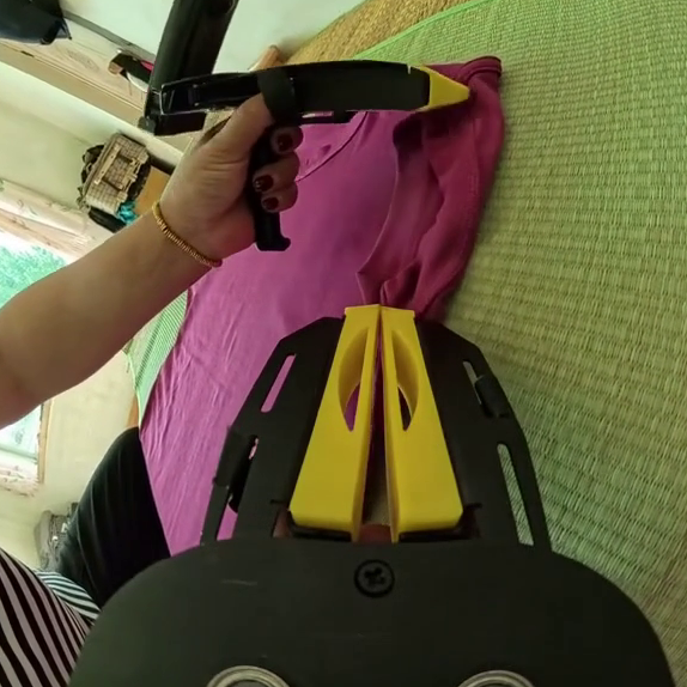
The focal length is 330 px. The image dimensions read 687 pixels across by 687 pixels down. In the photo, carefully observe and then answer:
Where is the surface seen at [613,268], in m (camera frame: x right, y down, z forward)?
(0.127, -0.034, 0.124)

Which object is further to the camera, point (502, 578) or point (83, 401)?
point (83, 401)

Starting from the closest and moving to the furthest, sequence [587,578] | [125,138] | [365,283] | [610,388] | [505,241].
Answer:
1. [587,578]
2. [610,388]
3. [505,241]
4. [365,283]
5. [125,138]

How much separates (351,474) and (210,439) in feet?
1.21

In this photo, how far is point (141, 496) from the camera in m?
0.57

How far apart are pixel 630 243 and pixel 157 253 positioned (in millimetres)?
290

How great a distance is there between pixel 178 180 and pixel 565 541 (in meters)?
0.29

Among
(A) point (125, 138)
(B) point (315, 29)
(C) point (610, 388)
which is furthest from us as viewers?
(A) point (125, 138)

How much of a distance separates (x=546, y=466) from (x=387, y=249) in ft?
0.58

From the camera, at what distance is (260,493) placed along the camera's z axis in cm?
6.7

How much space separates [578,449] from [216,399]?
38.6 centimetres

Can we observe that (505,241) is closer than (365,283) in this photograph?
Yes

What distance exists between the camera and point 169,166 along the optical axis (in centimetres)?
249.8

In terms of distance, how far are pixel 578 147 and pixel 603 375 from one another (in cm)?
13.6

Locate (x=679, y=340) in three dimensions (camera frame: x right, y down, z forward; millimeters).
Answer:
(138, 2, 95)

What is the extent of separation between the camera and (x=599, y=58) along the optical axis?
13.5cm

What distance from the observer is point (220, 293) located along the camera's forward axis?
19.63 inches

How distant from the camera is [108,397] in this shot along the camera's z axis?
3.39 metres

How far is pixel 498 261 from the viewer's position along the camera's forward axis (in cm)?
17.6

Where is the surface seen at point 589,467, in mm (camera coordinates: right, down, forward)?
(105, 56, 116)

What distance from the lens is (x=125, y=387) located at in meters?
3.48

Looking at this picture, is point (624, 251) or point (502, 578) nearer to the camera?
point (502, 578)

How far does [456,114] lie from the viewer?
0.679 ft
